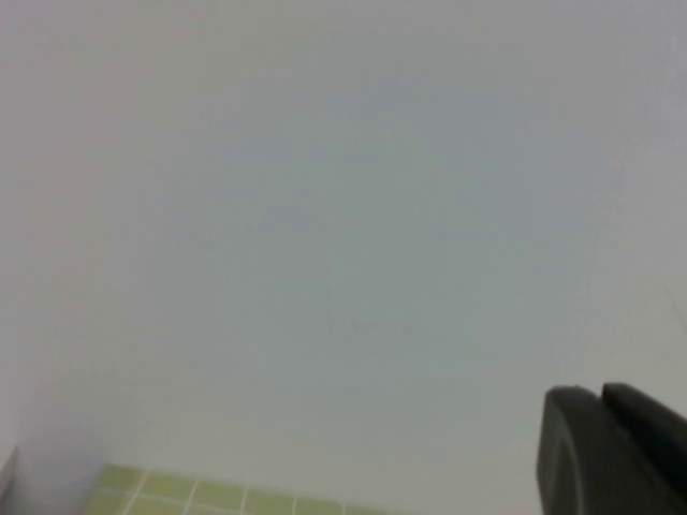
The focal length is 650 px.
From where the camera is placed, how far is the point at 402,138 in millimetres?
487

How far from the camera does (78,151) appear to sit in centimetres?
49.2

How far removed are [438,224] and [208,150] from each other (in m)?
0.187

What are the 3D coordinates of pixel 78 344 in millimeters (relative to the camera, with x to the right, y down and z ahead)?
(-237, 66, 596)

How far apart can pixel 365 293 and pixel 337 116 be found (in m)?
0.149

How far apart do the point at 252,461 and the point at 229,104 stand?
33.5 centimetres

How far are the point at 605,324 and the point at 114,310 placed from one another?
1.357 ft

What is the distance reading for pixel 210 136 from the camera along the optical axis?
19.25 inches

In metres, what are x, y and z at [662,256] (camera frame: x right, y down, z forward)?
(0.262, -0.013, 0.533)

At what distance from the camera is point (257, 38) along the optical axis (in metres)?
0.468

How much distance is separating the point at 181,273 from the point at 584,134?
13.03 inches

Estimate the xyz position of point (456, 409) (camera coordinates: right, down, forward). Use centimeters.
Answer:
(10.7, 12.6, 59.8)

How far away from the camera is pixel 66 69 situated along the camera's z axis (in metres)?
0.470

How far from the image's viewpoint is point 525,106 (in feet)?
1.579

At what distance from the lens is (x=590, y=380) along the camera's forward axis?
0.580m

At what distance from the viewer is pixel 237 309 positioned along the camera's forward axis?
0.548 m

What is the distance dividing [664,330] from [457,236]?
0.204m

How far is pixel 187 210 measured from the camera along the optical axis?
51.3 centimetres
